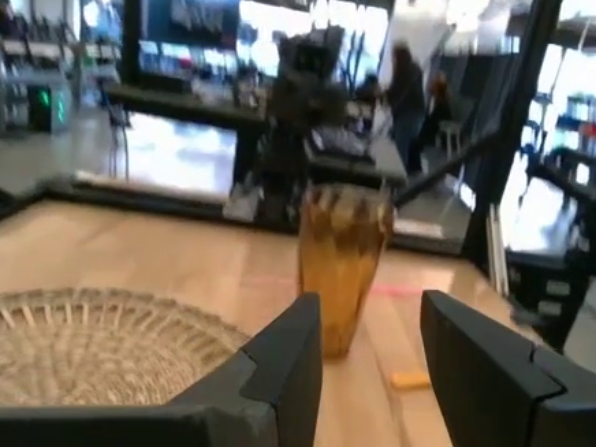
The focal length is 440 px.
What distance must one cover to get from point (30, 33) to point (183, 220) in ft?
15.62

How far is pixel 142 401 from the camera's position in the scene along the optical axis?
34.5 cm

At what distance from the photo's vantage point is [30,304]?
0.45 m

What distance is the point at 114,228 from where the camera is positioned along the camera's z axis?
66.1cm

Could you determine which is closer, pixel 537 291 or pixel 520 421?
pixel 520 421

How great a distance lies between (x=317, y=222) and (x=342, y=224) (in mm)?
22

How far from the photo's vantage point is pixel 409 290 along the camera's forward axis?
2.041 feet

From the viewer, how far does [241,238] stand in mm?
702

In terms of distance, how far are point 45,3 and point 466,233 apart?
504.1cm

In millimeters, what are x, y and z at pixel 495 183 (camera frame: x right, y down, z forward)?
(334, -67, 725)

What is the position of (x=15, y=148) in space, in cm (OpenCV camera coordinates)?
(-246.3, -65.6, 402.6)

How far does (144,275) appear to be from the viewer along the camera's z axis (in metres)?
0.55

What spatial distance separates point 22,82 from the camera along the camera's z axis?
14.675ft

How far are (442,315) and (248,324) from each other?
40.9 centimetres

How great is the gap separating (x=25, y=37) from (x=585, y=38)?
4.99 meters

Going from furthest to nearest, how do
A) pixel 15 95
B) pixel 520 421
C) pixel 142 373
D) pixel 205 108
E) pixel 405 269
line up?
1. pixel 15 95
2. pixel 205 108
3. pixel 405 269
4. pixel 142 373
5. pixel 520 421

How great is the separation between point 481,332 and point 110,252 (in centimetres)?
58.4

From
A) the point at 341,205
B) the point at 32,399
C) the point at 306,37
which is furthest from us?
the point at 306,37

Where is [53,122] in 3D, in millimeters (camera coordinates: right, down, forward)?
(-2502, -1039, 4716)

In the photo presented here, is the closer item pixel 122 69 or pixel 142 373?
pixel 142 373

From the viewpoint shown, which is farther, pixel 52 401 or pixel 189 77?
pixel 189 77

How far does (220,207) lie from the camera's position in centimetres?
78.1

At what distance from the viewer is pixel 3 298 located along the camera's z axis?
1.468 feet
